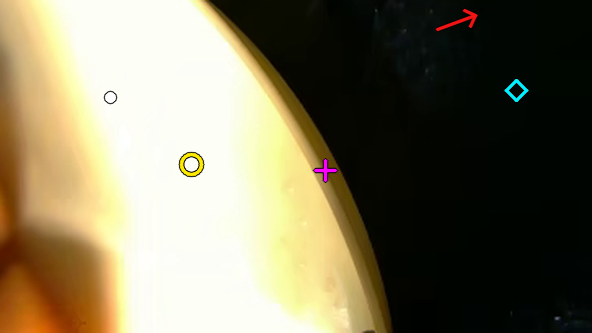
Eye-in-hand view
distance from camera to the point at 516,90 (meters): 0.082
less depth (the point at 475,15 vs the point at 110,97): point at 475,15
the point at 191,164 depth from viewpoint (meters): 0.117
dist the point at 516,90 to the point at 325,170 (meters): 0.038
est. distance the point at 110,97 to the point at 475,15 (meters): 0.081
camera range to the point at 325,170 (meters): 0.101
